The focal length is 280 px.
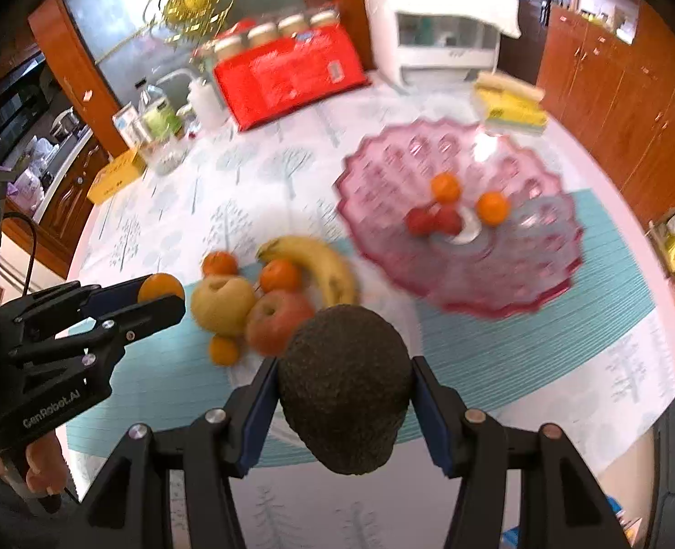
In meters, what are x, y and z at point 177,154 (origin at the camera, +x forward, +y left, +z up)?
(0.471, 0.332, 0.254)

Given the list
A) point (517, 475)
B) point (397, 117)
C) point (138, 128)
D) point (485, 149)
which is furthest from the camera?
point (138, 128)

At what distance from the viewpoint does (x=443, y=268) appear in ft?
0.901

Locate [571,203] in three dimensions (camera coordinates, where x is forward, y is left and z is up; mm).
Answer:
(224, -264, 86)

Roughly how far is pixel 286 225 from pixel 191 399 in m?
0.241

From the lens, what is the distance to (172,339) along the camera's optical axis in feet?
0.971

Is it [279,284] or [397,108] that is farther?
[397,108]

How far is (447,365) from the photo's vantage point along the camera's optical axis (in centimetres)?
24.0

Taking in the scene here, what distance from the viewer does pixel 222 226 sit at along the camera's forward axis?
1.206 ft

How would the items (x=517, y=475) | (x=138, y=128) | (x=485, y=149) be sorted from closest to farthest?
(x=517, y=475), (x=485, y=149), (x=138, y=128)

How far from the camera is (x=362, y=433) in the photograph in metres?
0.086

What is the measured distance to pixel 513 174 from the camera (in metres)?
0.292

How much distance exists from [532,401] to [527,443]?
0.215m

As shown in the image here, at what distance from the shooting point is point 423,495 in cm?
18.4

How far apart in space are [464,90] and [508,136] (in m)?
0.302

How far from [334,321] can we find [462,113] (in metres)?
0.521

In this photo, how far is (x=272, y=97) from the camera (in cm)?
44.0

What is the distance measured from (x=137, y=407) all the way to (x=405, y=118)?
0.614 m

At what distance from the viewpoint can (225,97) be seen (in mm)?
419

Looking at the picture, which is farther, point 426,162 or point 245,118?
point 245,118

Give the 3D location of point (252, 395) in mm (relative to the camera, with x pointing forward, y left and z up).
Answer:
(85, 29, -41)

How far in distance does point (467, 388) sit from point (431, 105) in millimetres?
496
